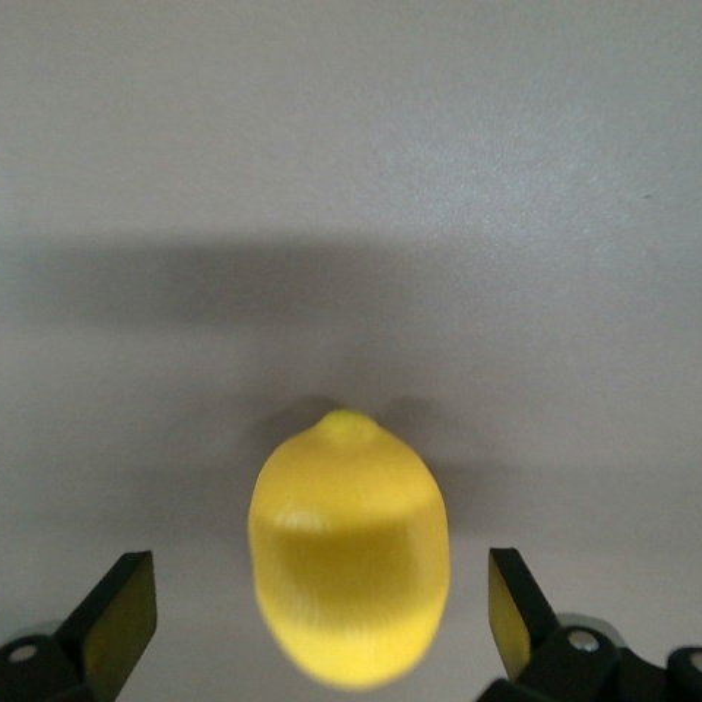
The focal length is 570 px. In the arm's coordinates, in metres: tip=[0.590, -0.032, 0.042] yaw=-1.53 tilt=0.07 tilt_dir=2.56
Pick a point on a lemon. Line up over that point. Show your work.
Lemon: at (347, 515)
Where the gripper would land: (321, 559)
Error right in the picture ≈ 0.009 m
Error up in the picture ≈ 0.014 m
Picture right, in the arm's axes = (cos(yaw), sin(yaw)) = (cos(-1.53), sin(-1.53)) = (0.041, -0.999)
Picture up, in the arm's axes = (-sin(yaw), cos(yaw)) = (0.999, 0.041)
Move = error right × picture right + error up × picture up = 0.009 × (0.041, -0.999) + 0.014 × (0.999, 0.041) = (0.014, -0.008) m
Goal = tip + move = (0.590, -0.032) + (0.014, -0.008) = (0.604, -0.040) m
Distance to move = √(0.014² + (-0.008)²) = 0.016 m
Lined up already (within 0.02 m)? 0.016 < 0.02, so yes
